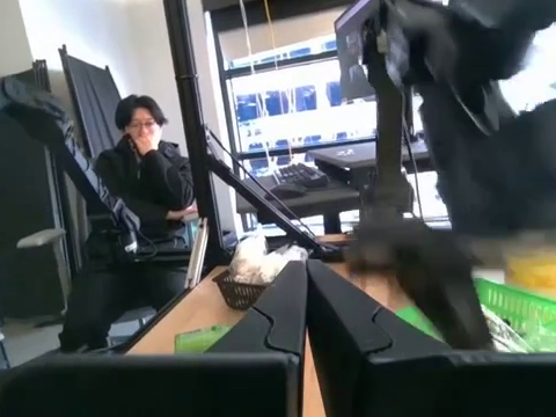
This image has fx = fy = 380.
the point at (349, 92) range from camera: 1.44 metres
farther item, the point at (55, 292) vs the point at (312, 269): the point at (55, 292)
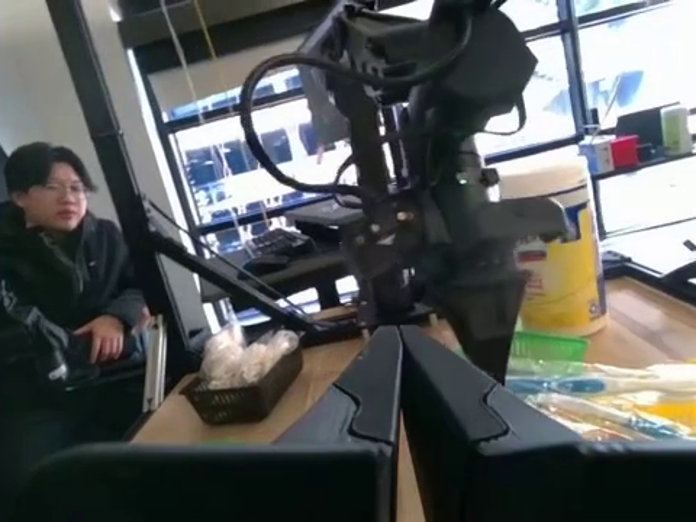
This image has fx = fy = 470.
the point at (131, 100) range from camera: 3.10 metres
farther item, the point at (15, 139) vs the point at (535, 226): the point at (15, 139)
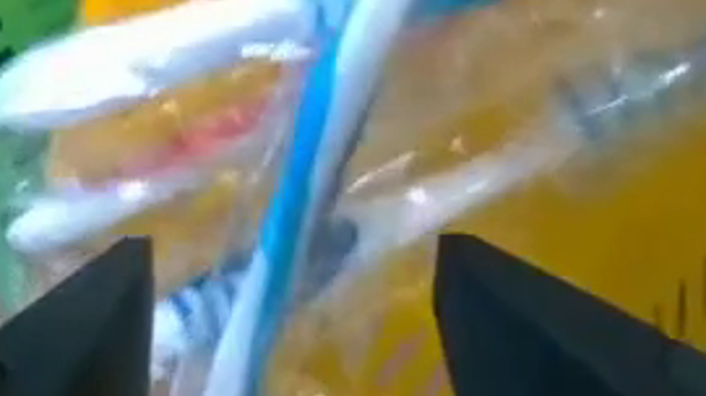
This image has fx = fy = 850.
the point at (649, 298) range from camera: 0.17 metres
farther item, the point at (24, 334) vs the point at (306, 227): the point at (306, 227)
